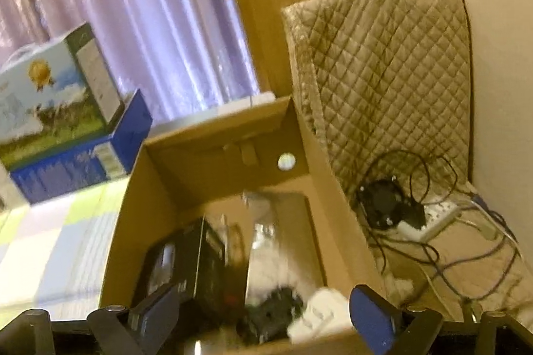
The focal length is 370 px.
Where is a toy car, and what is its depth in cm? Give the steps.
Location: (273, 312)
Opposite edges: (239, 336), (302, 300)
Span in the image = √((302 - 239)² + (336 - 300)²) = 73 px
Physical span ≈ 6.9 cm
Depth = focal length × physical span / span in the image = 370 × 6.9 / 73 = 35.0 cm
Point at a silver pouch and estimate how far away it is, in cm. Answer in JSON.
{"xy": [279, 236], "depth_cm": 39.5}
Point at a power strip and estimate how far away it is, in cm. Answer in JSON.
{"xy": [440, 215], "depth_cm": 79.3}
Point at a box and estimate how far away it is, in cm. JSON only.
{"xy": [129, 217], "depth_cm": 37.6}
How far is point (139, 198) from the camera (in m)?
0.42
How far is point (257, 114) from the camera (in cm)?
46.5
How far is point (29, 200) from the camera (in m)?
0.69
